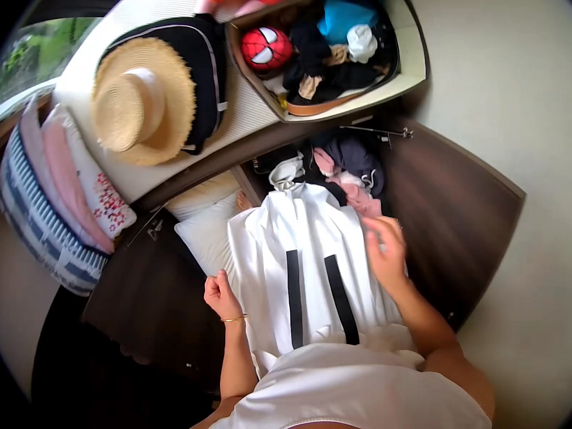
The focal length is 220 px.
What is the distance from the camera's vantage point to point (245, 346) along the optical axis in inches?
15.75

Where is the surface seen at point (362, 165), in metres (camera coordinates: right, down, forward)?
(0.256, -0.164, 0.701)

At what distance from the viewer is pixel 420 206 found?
52.8 centimetres

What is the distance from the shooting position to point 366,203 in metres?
0.799

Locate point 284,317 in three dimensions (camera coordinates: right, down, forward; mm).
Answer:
(-6, 245, 487)

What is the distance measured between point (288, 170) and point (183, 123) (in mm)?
417

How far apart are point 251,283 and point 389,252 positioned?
379 millimetres

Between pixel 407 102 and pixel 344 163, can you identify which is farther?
pixel 344 163

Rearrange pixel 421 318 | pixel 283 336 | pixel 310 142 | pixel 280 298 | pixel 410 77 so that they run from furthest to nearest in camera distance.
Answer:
pixel 310 142 > pixel 280 298 > pixel 283 336 > pixel 410 77 > pixel 421 318

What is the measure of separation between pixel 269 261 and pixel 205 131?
38.7 cm

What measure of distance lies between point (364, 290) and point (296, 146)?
1.724 feet

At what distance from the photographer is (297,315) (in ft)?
1.493

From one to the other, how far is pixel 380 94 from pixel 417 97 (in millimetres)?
139

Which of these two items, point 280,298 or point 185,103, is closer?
point 185,103

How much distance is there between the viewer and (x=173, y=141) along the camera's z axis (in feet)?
1.540

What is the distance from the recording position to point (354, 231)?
58.5 centimetres

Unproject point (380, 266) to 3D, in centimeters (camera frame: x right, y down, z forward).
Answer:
(16.3, 9.2, 34.8)

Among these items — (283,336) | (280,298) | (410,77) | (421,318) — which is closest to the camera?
(421,318)

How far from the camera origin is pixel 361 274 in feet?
1.675

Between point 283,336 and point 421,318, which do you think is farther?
point 283,336

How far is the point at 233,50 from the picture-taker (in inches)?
11.90

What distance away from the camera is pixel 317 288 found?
1.629ft

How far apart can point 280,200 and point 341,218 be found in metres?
0.224
